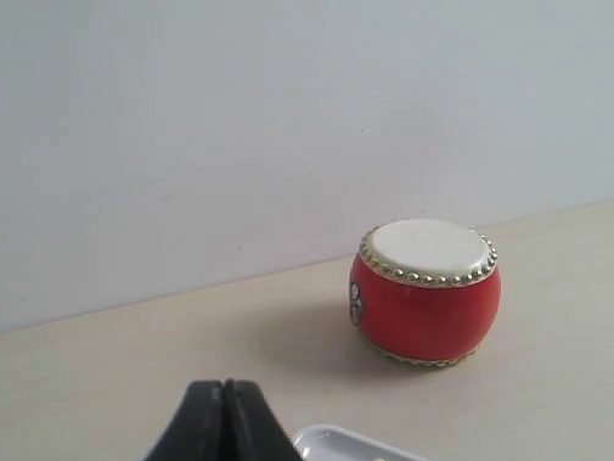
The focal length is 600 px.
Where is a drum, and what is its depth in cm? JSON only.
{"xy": [423, 276], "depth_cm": 53.3}
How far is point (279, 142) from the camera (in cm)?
66.3
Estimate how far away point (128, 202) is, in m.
0.645
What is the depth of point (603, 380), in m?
0.547
